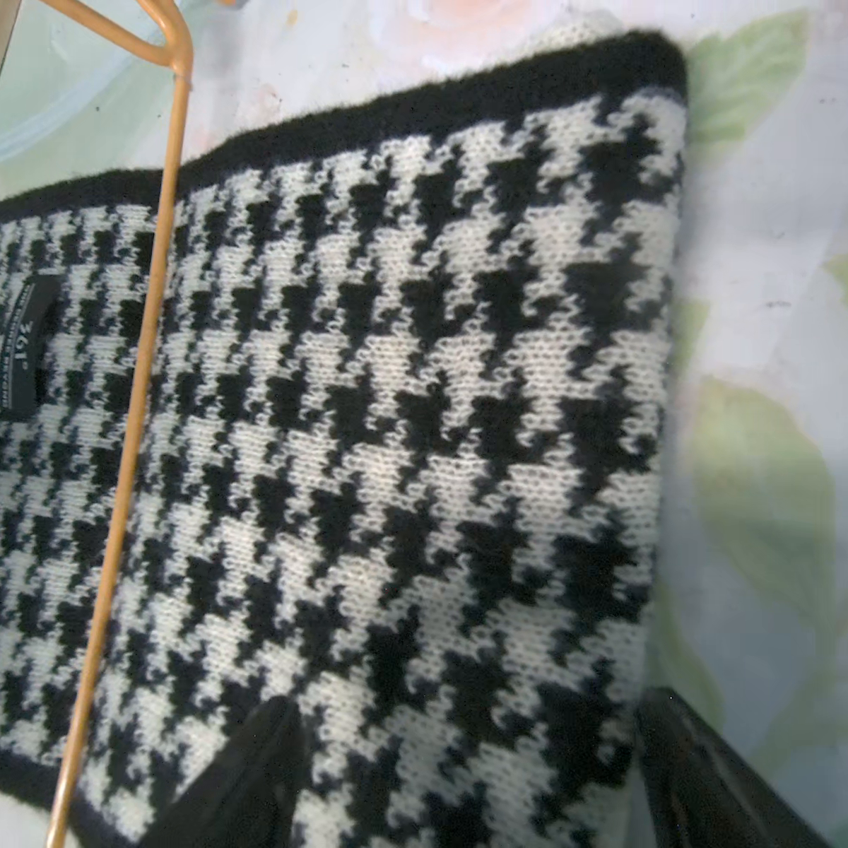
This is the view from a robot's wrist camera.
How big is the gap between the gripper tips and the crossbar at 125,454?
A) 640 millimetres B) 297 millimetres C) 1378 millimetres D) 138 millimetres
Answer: D) 138 millimetres
